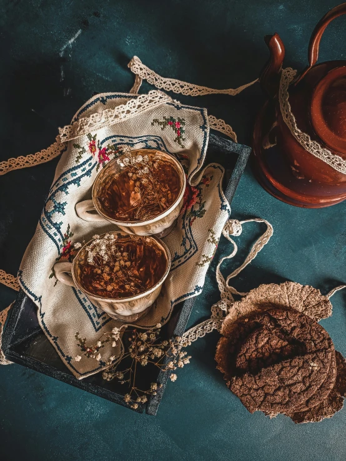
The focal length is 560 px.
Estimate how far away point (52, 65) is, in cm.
60.5
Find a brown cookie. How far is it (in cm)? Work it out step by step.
Pixel: (278, 367)
Endpoints: (225, 375), (331, 344)
Span in the image = √((331 - 225)² + (375 - 344)²) = 110 px
Physical span ≈ 11.1 cm
Distance = focal length × physical span / span in the image = 560 × 11.1 / 110 = 56.5 cm
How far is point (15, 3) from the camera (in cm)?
60.3
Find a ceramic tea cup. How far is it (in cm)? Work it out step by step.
Pixel: (145, 267)
Endpoints: (59, 279), (170, 267)
Span in the image = √((170 - 59)² + (279 - 267)²) = 112 px
Physical span ≈ 10.2 cm
Distance = focal length × physical span / span in the image = 560 × 10.2 / 112 = 51.0 cm
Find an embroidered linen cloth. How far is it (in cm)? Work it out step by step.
Pixel: (71, 228)
Endpoints: (64, 360), (168, 98)
Span in the image = √((168 - 64)² + (360 - 98)²) = 282 px
Physical span ≈ 25.9 cm
Distance = focal length × physical span / span in the image = 560 × 25.9 / 282 = 51.4 cm
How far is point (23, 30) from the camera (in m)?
0.604
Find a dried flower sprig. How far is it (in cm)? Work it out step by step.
Pixel: (146, 356)
Endpoints: (122, 383), (179, 336)
Span in the image = √((179 - 122)² + (383 - 336)²) = 74 px
Physical span ≈ 6.7 cm
Distance = focal length × physical span / span in the image = 560 × 6.7 / 74 = 50.7 cm
